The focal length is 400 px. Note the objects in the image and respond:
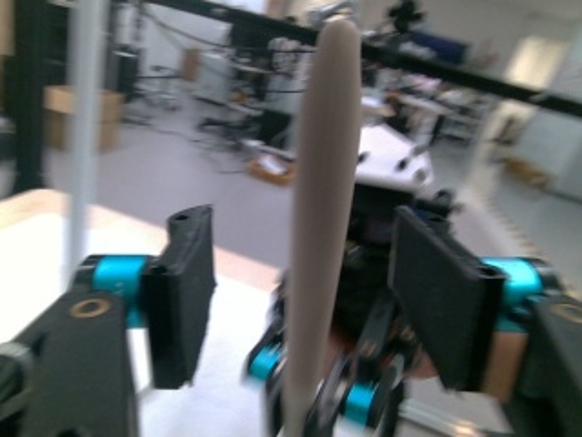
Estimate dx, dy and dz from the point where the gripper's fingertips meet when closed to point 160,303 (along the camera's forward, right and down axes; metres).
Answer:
(-0.039, -0.027, 0.009)

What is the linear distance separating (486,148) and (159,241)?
487.0cm

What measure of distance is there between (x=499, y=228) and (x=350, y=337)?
3.39 m

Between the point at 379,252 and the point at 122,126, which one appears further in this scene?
the point at 122,126

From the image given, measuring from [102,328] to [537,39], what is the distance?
544.5cm

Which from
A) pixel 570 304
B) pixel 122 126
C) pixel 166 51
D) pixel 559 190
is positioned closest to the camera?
pixel 570 304

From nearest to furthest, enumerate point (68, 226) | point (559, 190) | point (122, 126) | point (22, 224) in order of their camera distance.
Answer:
point (68, 226), point (22, 224), point (122, 126), point (559, 190)

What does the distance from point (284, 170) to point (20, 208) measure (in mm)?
2491

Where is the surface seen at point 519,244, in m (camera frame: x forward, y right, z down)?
(2.973, 1.656, 0.193)

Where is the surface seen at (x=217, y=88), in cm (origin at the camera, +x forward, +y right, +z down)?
(399.6, -75.8, -133.0)

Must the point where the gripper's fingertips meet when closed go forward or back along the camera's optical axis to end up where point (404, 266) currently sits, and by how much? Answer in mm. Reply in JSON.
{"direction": "back", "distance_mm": 18}

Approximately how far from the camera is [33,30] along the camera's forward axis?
1131 millimetres

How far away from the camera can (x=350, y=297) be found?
0.21m

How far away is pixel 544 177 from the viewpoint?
4315 mm

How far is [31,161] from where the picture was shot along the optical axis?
125.5 centimetres

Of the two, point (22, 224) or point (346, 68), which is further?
point (22, 224)

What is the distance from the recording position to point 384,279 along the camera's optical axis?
0.20 m

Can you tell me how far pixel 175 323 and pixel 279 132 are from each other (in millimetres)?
3513

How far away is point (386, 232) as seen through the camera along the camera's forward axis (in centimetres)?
20.0

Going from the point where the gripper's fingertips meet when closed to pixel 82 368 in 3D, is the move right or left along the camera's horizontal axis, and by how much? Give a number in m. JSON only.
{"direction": "left", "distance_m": 0.031}

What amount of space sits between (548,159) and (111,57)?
4445mm

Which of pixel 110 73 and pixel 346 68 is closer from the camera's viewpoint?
pixel 346 68

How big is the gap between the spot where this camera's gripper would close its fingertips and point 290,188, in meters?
2.83

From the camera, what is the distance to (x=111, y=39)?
3.39 metres

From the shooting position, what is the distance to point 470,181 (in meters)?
4.32

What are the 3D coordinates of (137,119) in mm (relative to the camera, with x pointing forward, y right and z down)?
(3452, -1381, -888)

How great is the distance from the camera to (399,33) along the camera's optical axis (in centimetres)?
88.7
